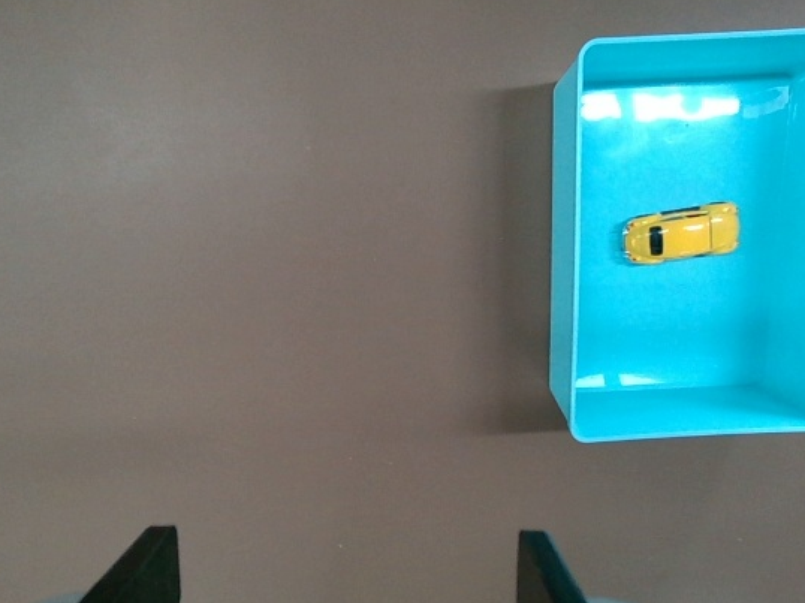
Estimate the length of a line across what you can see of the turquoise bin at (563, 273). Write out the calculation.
True size ~ 31.7 cm
Edge pixels: (707, 35), (707, 434)
Apparent size = 434 - 35 = 399 px
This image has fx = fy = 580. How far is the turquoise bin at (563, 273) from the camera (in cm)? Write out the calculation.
Distance from the camera = focal length * true size / apparent size = 580 * 31.7 / 399 = 46.1 cm
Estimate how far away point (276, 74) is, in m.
0.522
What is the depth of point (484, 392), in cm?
58.8
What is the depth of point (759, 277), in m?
0.564
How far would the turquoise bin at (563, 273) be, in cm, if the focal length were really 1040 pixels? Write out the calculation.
Distance from the camera = focal length * true size / apparent size = 1040 * 31.7 / 399 = 82.6 cm
